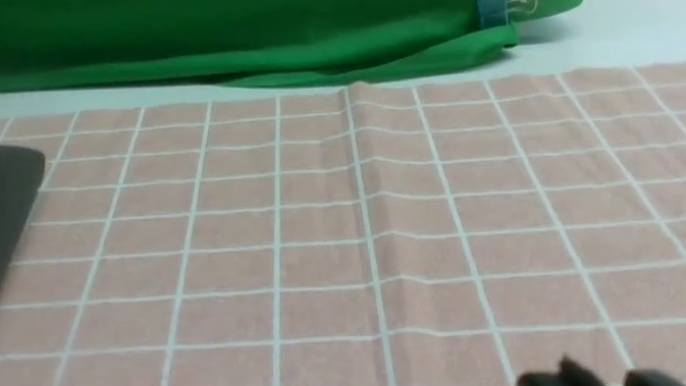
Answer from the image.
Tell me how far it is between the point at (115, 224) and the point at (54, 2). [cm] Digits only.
23
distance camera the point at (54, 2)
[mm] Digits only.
664
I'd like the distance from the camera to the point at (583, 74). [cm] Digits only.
66
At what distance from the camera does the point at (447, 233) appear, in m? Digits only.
0.49
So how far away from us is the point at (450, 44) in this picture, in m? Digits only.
0.68
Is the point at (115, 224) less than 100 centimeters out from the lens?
Yes.
